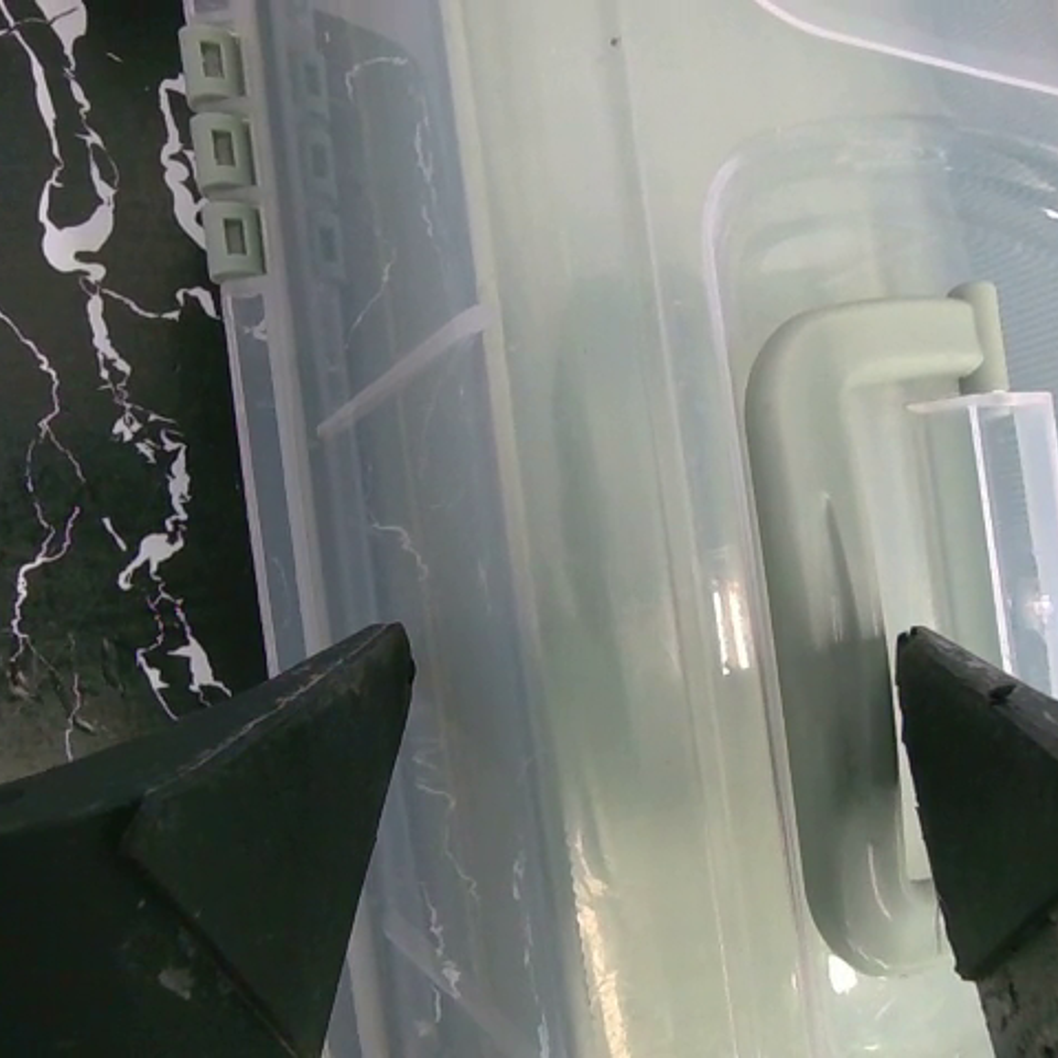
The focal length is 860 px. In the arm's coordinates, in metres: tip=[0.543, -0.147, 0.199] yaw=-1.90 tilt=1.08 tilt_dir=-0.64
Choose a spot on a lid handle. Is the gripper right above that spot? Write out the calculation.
Lid handle: at (832, 664)
Spot straight below the gripper: (646, 648)
Offset right in the image ≈ 0.027 m
Offset up in the image ≈ -0.002 m
Image right, in the arm's axes = (cos(yaw), sin(yaw)) = (cos(-1.90), sin(-1.90)) = (-0.323, -0.946)
Image up, in the arm's axes = (-sin(yaw), cos(yaw)) = (0.946, -0.323)
Move = offset right × image right + offset up × image up = 0.027 × (-0.323, -0.946) + (-0.002) × (0.946, -0.323) = (-0.011, -0.025) m
Target = tip + move = (0.543, -0.147) + (-0.011, -0.025) = (0.532, -0.172) m
Distance to move = √((-0.011)² + (-0.025)²) = 0.027 m
Lined up (within 0.02 m)? 0.027 ≥ 0.02, so no
